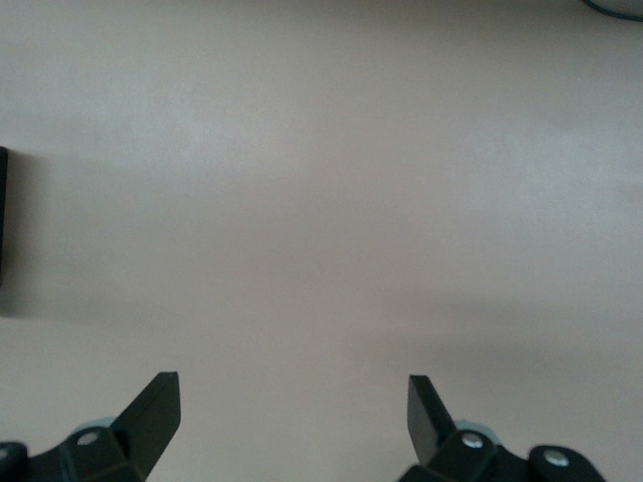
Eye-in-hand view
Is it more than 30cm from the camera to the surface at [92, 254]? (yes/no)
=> yes
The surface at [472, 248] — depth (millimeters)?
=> Maybe 573mm.
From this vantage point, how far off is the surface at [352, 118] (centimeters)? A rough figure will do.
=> Roughly 56cm.
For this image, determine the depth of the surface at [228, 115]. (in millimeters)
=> The depth is 559mm.
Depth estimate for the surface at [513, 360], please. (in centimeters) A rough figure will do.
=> Its depth is about 59cm.
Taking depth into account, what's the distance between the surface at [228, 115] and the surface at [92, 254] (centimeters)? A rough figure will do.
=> I'd say 29cm.
